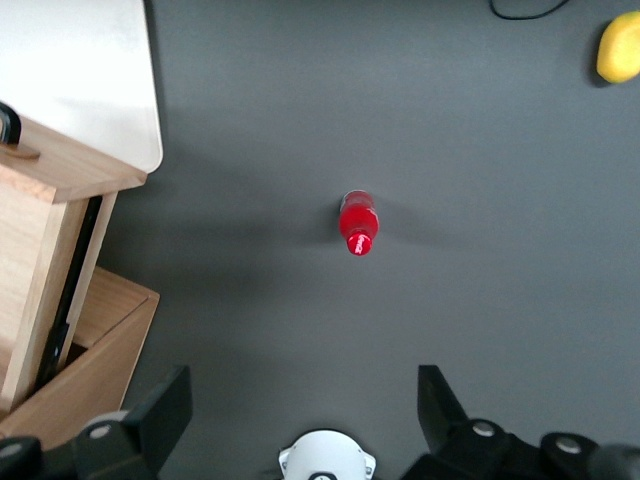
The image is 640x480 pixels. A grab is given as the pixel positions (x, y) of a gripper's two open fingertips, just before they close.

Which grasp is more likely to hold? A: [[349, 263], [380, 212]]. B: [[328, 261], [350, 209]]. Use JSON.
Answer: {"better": "A", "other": "slips"}

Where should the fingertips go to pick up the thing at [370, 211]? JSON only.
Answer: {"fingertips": [[336, 232], [380, 227]]}

